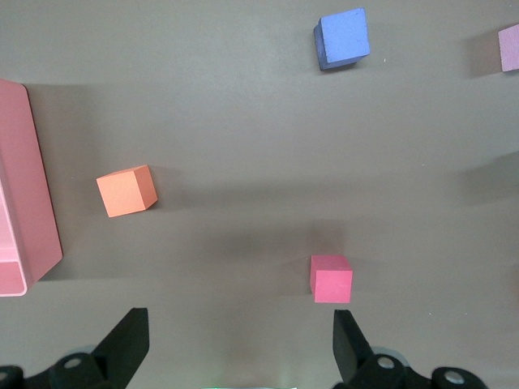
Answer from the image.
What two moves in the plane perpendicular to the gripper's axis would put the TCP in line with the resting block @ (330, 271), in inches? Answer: 4.7 right, 3.3 down
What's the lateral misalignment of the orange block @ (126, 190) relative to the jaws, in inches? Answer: 7.6 left
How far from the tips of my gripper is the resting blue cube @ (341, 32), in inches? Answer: 15.6
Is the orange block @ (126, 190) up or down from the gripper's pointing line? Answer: up
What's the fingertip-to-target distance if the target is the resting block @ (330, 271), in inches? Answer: 14.3
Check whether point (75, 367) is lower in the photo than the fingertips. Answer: yes
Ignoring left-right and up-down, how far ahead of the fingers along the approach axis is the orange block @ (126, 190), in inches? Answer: 12.2
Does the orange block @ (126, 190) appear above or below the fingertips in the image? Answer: above
